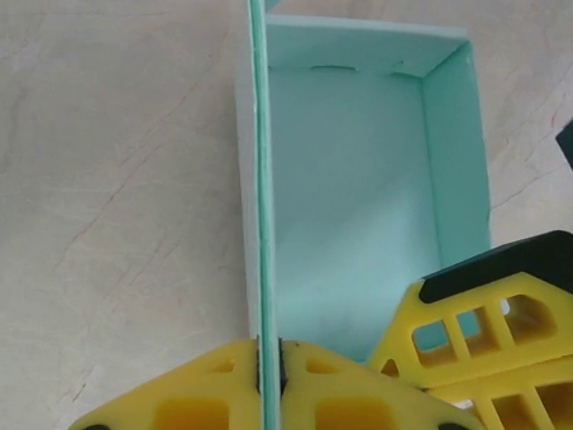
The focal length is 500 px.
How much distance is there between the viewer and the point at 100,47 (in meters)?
0.233

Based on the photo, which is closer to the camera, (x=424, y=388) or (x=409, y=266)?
(x=424, y=388)

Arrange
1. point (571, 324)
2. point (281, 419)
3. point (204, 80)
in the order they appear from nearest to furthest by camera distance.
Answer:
point (281, 419) → point (571, 324) → point (204, 80)

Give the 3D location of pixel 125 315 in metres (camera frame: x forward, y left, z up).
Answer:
(0.223, 0.072, -0.045)

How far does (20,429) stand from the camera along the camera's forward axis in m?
0.207

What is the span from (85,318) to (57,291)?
0.017m

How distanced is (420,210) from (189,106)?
12.9cm

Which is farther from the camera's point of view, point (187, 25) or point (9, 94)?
point (187, 25)

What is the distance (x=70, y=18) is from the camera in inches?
9.07

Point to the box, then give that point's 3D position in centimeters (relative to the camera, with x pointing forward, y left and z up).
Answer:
(354,170), at (25.0, -3.4, 2.3)

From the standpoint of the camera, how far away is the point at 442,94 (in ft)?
0.831

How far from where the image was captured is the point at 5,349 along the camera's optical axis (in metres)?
0.208

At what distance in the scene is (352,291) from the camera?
9.58 inches

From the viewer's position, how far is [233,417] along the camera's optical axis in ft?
0.218

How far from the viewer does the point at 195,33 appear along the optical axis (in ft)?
0.810

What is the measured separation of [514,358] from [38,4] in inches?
9.58

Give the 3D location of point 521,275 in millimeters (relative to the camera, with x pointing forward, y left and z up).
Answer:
(116, -54, -14)

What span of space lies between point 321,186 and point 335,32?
73 millimetres
